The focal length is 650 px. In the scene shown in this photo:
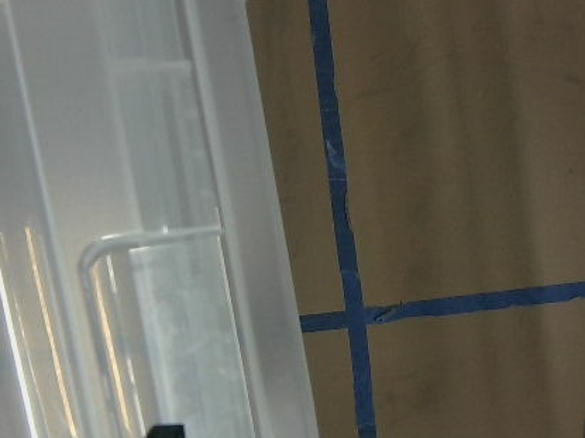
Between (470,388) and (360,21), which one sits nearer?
(360,21)

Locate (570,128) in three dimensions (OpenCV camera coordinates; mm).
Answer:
(148, -48, 337)

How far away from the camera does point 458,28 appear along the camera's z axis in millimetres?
332

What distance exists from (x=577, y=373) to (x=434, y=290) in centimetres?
9.4

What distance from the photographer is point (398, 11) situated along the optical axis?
1.091 feet

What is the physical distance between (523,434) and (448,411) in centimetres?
4.5

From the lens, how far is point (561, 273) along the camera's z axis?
349 millimetres

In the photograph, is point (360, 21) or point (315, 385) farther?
point (315, 385)

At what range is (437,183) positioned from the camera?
34.5cm

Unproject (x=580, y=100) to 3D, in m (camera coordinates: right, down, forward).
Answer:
(0.153, -0.063, 0.334)

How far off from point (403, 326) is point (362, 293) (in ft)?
0.10

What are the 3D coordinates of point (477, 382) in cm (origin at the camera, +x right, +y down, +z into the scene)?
(10.3, 9.1, 36.0)

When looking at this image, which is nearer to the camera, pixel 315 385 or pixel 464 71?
pixel 464 71

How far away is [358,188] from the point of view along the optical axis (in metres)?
0.35

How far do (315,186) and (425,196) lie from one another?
59 mm

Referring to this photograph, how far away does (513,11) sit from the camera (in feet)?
1.08

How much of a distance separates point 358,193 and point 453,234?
56 millimetres

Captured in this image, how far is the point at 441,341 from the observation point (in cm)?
35.8

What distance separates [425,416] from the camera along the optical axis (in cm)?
36.5

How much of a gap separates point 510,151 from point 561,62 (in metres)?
0.05

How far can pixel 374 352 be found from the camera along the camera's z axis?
1.183 feet
